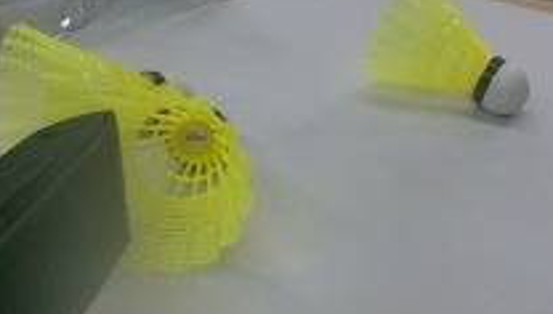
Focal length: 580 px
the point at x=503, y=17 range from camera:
40 centimetres
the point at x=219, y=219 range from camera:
21 centimetres
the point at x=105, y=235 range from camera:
9 centimetres
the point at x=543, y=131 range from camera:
27 centimetres
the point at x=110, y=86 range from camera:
20 centimetres
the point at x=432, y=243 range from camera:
21 centimetres
